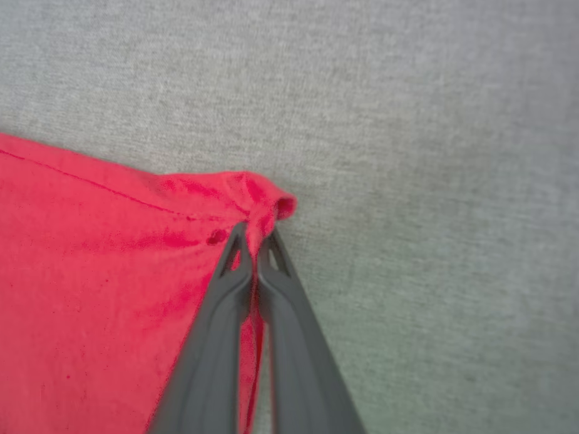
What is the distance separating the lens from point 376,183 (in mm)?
123

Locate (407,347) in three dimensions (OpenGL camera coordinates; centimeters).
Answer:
(4.2, -4.7, -11.6)

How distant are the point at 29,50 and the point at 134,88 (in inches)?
2.80

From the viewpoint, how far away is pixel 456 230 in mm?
120

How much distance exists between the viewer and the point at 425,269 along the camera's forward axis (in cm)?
11.9

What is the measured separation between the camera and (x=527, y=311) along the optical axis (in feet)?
0.382

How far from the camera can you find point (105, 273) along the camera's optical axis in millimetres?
119

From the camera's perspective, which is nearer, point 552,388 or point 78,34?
point 552,388

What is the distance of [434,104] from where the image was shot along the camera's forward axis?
12.6 centimetres

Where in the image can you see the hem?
[257,199]

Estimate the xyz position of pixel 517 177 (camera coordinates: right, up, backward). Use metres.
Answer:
(0.084, 0.015, -0.122)

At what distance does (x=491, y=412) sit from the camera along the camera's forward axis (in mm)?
114

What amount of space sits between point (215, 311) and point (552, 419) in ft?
0.418

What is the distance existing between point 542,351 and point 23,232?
213 millimetres

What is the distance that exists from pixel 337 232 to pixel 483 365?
0.069m

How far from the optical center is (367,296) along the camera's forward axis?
118 mm
